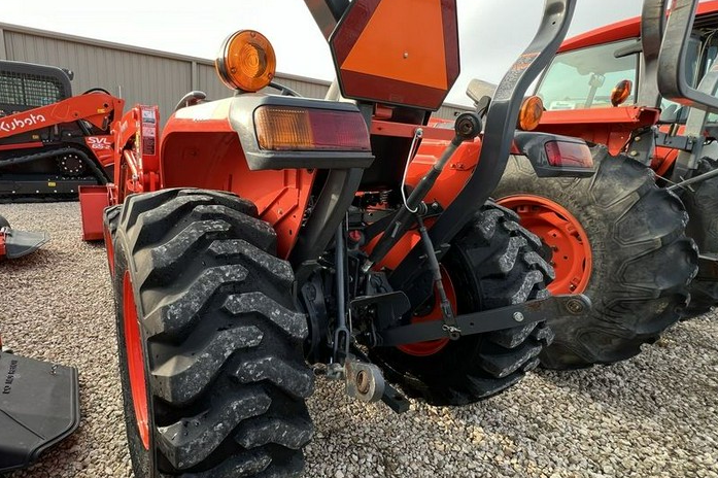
The camera sees the slow moving vehicle triangle sign at a depth of 91.3 cm.
From the lens, the orange reflective triangle is about 91.9 cm away.
The distance from the orange reflective triangle at <406, 23> to the tractor tail light lens at <310, 129> is 33.0 cm.
The tractor tail light lens at <310, 129> sits 77.0 cm from the camera.
